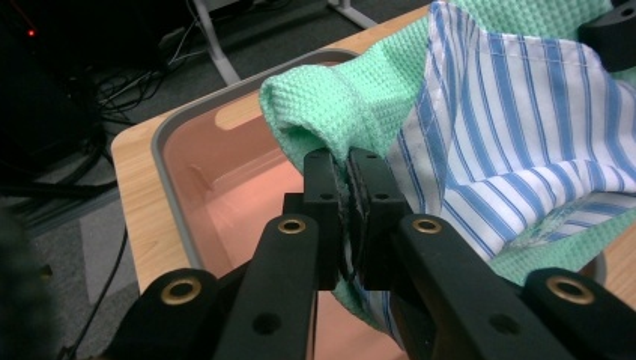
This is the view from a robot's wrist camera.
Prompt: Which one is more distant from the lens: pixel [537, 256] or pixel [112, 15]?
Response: pixel [112, 15]

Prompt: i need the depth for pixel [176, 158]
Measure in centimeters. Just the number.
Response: 27.8

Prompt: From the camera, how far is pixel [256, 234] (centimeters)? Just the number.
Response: 29.2

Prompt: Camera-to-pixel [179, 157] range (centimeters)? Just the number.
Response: 28.4

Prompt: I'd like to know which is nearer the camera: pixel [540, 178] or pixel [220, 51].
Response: pixel [540, 178]

